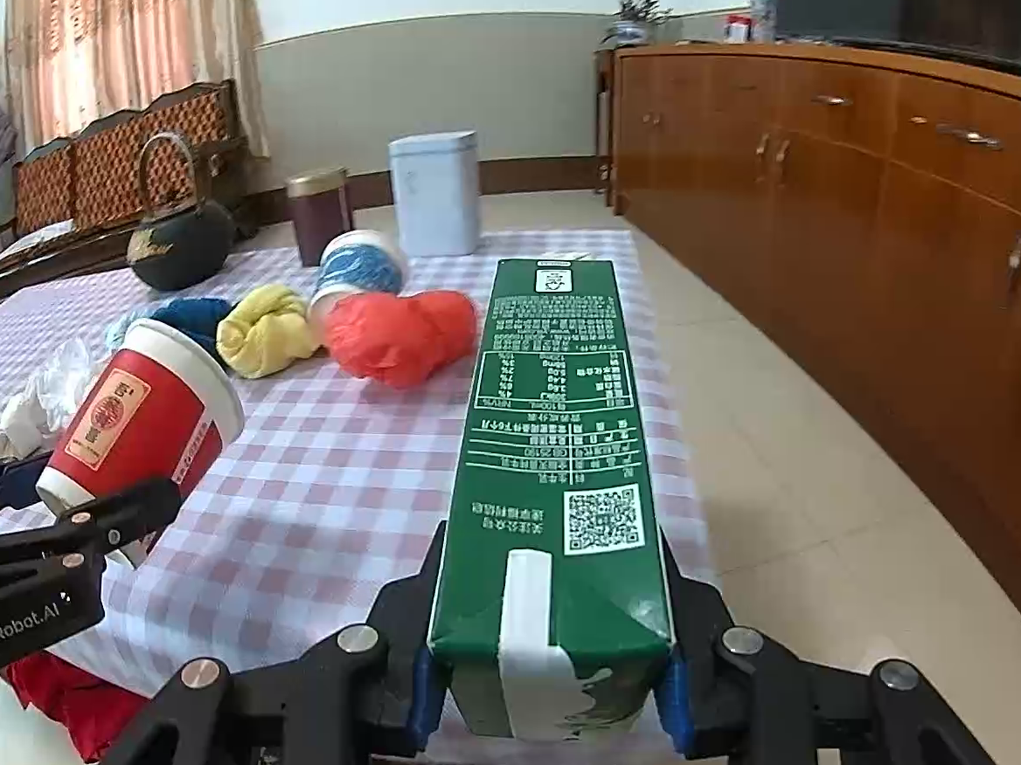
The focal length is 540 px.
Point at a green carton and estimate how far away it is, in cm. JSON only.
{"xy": [552, 610], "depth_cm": 8.4}
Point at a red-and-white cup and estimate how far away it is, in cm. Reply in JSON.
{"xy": [163, 409], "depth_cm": 16.0}
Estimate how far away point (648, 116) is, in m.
1.785
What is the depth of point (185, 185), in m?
1.977
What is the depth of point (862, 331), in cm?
96.1
